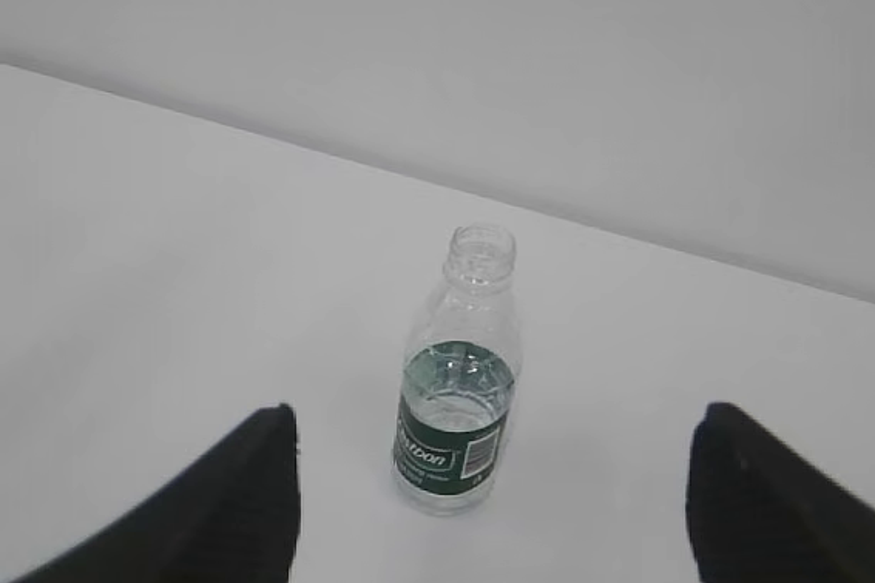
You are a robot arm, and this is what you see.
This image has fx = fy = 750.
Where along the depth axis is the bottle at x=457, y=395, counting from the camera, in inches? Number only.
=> 14.2
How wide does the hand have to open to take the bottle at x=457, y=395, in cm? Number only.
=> 5.6
